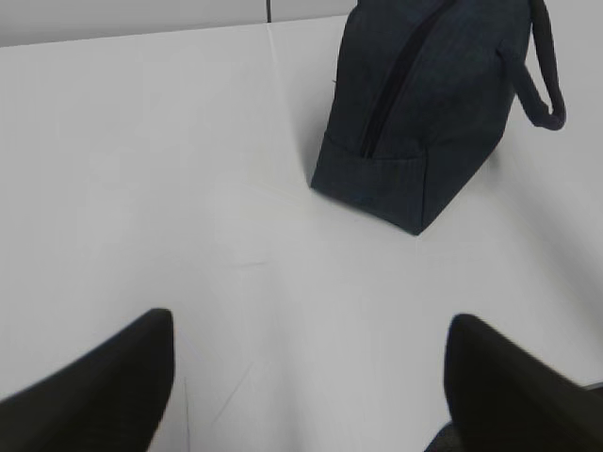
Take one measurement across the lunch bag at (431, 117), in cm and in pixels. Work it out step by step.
Actual size ~ 18.9 cm
Edges: (329, 117), (565, 117)
Size in the image = 565 - 329 = 236 px
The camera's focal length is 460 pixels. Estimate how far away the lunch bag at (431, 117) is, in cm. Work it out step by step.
Depth = focal length * actual size / size in the image = 460 * 18.9 / 236 = 36.8 cm
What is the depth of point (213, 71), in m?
0.614
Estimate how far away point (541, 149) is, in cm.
51.3
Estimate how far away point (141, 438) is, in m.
0.096
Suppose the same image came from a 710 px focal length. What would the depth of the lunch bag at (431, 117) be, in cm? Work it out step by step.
Depth = focal length * actual size / size in the image = 710 * 18.9 / 236 = 56.9 cm
